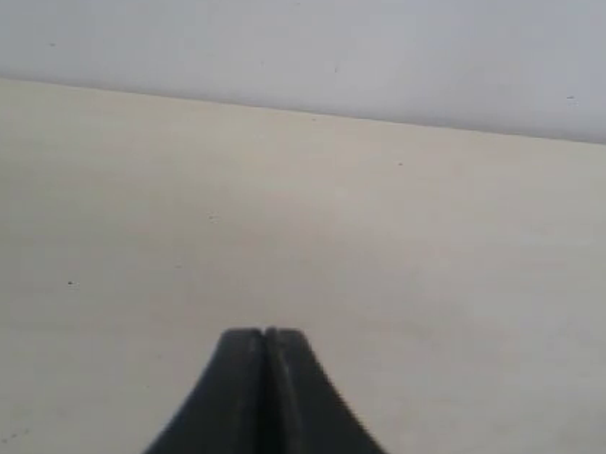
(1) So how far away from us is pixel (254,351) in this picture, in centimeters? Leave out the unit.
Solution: 10.6
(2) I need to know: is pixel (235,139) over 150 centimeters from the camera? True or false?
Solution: false
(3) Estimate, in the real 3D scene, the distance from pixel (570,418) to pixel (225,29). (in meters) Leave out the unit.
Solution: 0.393
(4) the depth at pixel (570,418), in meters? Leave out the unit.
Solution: 0.443
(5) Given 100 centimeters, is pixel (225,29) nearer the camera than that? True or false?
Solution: true
